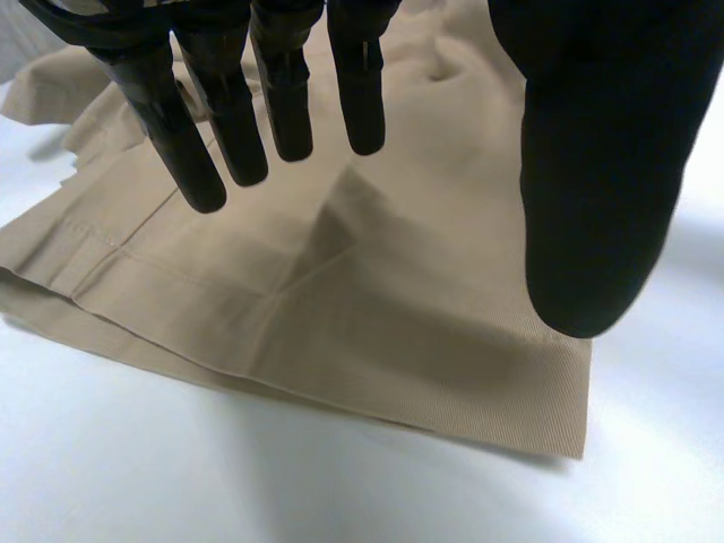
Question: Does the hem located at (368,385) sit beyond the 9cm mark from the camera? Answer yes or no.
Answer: yes

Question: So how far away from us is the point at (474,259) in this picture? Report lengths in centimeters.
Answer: 19.9cm

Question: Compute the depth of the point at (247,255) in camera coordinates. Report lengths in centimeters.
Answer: 22.2cm

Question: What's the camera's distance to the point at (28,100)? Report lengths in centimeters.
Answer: 32.5cm

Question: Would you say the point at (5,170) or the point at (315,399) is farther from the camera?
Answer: the point at (5,170)

